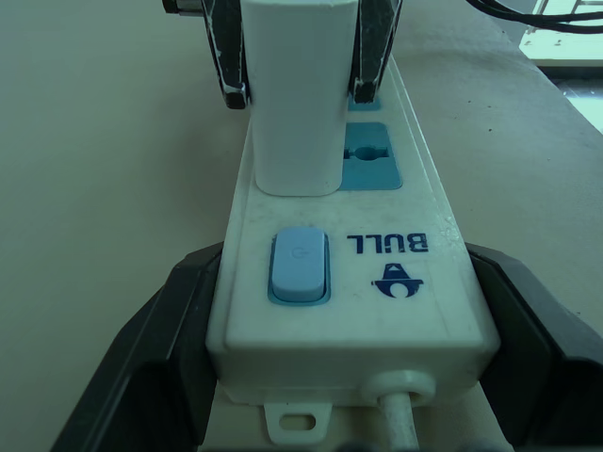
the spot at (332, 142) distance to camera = 8.8 cm
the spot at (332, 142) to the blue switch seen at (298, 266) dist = 3.0 cm
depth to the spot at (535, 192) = 14.8 cm
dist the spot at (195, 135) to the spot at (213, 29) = 10.6 cm
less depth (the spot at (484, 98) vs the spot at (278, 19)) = the spot at (278, 19)
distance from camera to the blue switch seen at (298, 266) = 8.1 cm
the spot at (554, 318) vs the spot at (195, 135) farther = the spot at (195, 135)
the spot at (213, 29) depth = 7.5 cm
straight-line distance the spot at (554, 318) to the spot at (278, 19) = 7.3 cm
